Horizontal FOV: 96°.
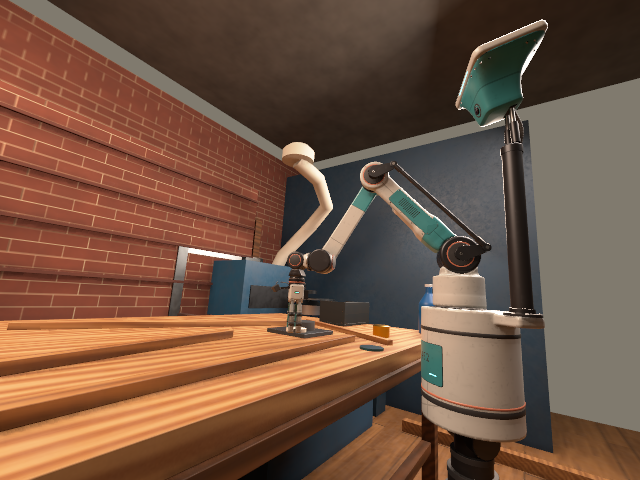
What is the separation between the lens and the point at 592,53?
2346mm

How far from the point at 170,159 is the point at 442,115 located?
282.9 cm

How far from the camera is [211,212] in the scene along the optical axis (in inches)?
98.56

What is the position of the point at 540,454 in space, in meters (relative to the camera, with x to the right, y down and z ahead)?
(1.539, 1.497, 2.023)

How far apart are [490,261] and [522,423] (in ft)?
6.342

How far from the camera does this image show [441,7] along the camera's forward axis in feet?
6.739

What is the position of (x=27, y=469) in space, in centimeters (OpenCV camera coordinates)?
(-28.9, 22.7, 28.7)

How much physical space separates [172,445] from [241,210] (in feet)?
8.248

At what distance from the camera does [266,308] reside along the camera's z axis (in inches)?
94.66

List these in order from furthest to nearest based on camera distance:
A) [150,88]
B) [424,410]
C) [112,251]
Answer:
[150,88] → [112,251] → [424,410]

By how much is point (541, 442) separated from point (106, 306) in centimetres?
314.5

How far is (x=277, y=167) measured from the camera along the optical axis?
13.073ft

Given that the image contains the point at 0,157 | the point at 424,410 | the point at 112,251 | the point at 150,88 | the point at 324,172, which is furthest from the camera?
the point at 324,172

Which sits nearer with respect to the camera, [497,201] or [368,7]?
[368,7]

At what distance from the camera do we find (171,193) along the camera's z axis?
87.67 inches

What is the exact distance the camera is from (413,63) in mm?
2557

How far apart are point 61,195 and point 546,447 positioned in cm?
360.3

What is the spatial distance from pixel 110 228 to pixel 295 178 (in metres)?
2.497

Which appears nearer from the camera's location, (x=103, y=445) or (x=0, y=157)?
(x=103, y=445)

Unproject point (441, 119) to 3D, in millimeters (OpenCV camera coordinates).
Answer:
(1392, -1381, 3322)

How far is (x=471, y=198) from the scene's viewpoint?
2.665 metres

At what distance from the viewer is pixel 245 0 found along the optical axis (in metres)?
2.092

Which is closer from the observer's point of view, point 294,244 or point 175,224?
point 175,224
